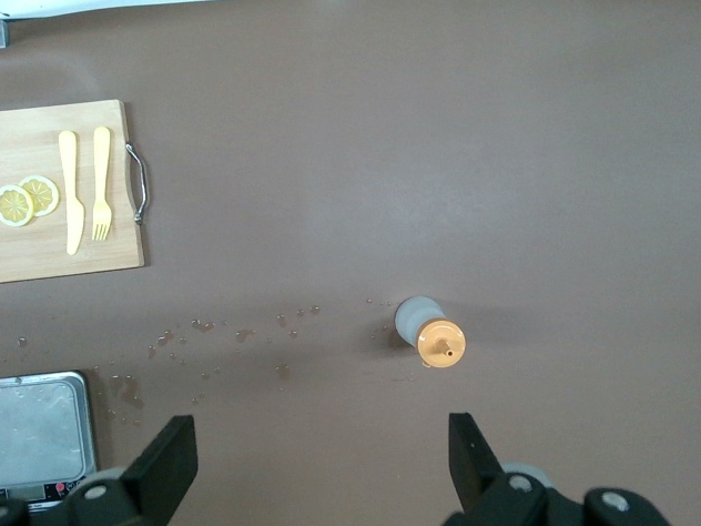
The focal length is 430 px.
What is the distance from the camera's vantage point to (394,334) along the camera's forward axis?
63.2 centimetres

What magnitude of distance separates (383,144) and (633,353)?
483mm

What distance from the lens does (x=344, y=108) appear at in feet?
2.037

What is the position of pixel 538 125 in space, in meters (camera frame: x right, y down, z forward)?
(0.273, -0.199, 0.620)

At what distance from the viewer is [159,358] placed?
2.083 ft

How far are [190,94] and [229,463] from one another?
21.55 inches

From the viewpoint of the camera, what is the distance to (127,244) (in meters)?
0.612

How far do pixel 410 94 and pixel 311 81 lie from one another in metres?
0.146

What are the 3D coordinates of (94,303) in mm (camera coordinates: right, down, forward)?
(-379, 60, 632)

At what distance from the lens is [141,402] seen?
2.090ft

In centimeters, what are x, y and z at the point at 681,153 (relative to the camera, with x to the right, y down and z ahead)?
(48.4, -16.0, 62.0)

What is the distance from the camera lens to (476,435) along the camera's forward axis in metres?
0.129

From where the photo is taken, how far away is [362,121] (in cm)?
62.2

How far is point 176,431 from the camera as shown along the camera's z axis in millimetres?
137

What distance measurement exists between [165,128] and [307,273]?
0.296m

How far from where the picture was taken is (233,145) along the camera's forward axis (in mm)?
624

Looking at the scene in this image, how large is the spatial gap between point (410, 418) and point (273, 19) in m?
0.618

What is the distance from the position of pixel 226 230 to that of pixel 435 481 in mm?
485
